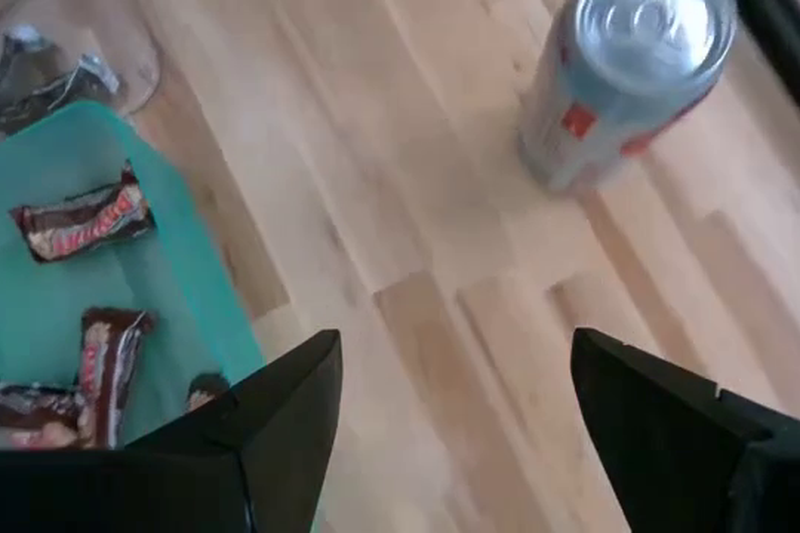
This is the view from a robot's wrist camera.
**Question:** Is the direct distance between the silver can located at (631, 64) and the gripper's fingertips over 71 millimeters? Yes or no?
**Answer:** yes

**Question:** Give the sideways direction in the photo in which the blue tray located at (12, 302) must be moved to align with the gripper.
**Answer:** right

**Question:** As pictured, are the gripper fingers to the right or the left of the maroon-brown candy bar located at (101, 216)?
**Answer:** right

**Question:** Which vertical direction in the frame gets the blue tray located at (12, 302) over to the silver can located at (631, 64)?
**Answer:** up

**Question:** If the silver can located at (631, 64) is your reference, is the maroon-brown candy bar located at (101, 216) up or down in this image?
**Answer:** down

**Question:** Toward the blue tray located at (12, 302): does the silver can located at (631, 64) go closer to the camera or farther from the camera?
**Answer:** farther

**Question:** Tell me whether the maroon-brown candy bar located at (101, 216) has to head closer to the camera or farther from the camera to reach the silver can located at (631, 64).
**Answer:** closer

